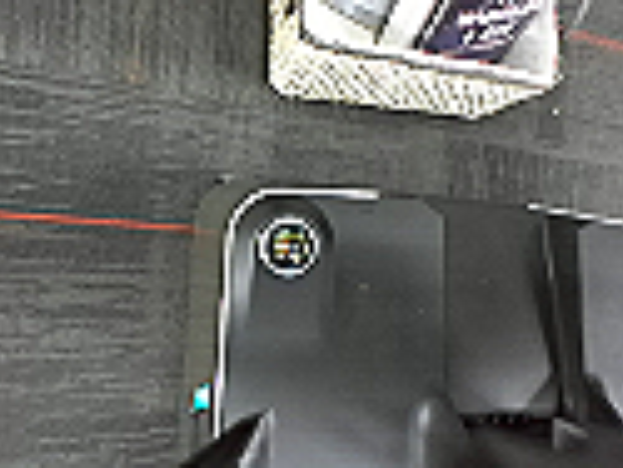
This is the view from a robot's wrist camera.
How far is the spot at (376, 385) from the basket near (416, 82)? Round it. Reply in plain English.

Looks like 42 cm.

Could you estimate how far the basket near (416, 82) is from the camera? Round it. Reply in plain English.

63 cm.

What is the range offset of the spot at (605, 32) behind the spot at (376, 385)? Round it. Reply in plain English.

I'd say 47 cm.

Range to the spot at (82, 400)? Round it. Reply in plain English.

I'd estimate 61 cm.

What is the distance between the camera and the spot at (107, 400)? Round it. Reply in plain English.

62 cm from the camera.

So which is further, the spot at (72, 72) or the spot at (386, 286)? Reply in plain English.

The spot at (72, 72) is the farther one.

